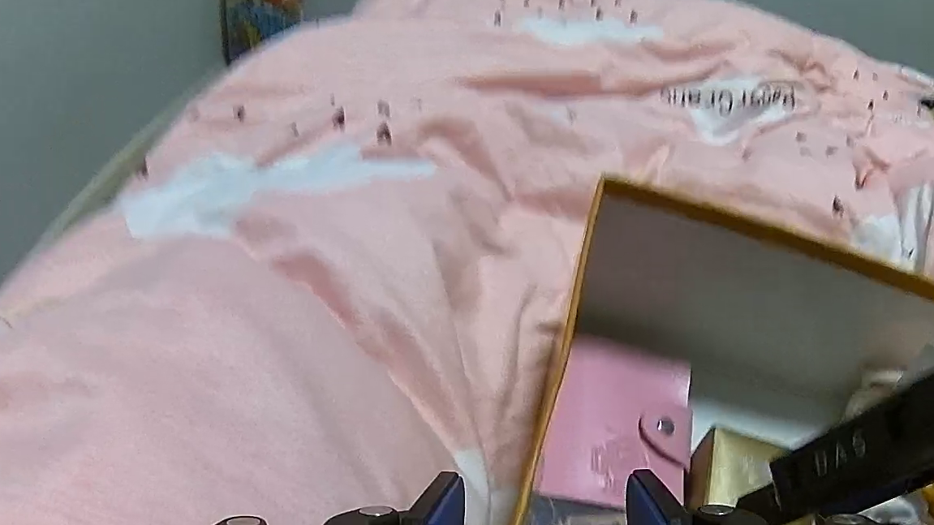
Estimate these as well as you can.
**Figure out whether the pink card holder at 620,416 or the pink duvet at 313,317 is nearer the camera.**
The pink duvet.

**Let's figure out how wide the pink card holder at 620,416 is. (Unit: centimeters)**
7.4 cm.

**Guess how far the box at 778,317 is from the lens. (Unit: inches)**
12.8 in.

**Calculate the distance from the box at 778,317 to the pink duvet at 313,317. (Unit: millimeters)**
243 mm.

